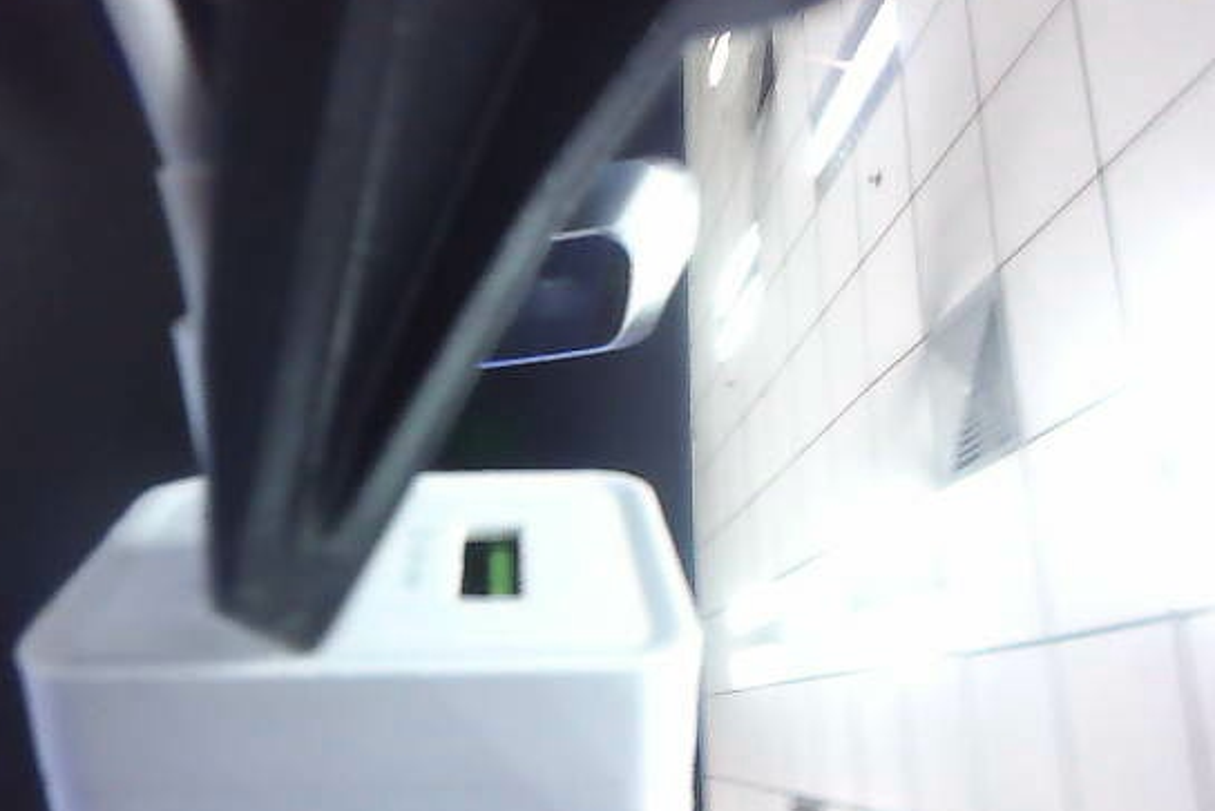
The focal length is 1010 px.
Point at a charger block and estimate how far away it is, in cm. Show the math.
Location: (367, 789)
Edges: (30, 720), (695, 720)
Apparent size = 695 - 30 = 665 px
Real size: about 4.7 cm
Depth = focal length * real size / apparent size = 1010 * 4.7 / 665 = 7.1 cm
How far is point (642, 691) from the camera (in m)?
0.072
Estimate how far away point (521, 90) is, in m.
0.078
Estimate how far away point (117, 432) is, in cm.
47.8
